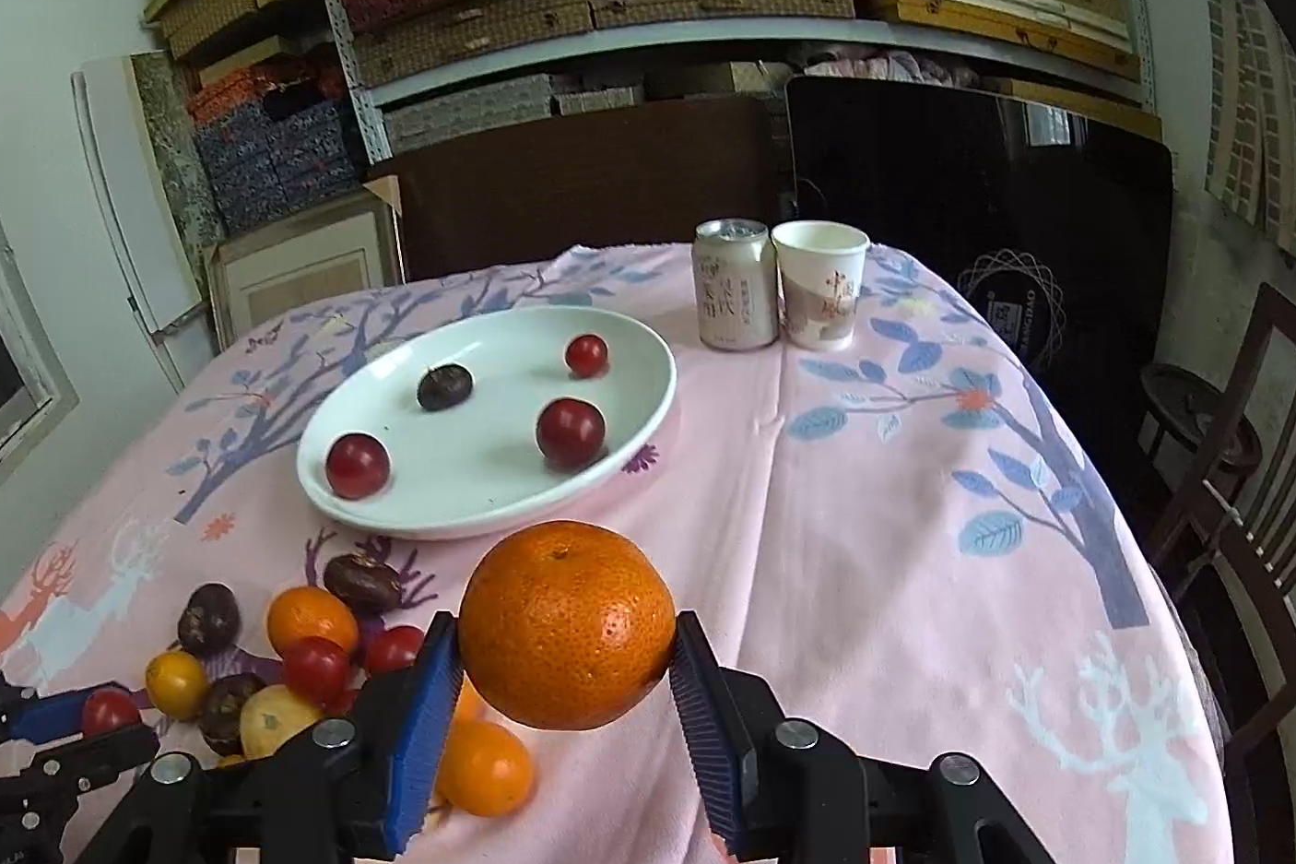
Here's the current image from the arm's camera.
Answer true or false: the paper cup is to the left of the orange located at (566, 621).
false
If this photo were rotated a full 360 degrees, would the paper cup end up to the right or left of the orange located at (566, 621)?
right
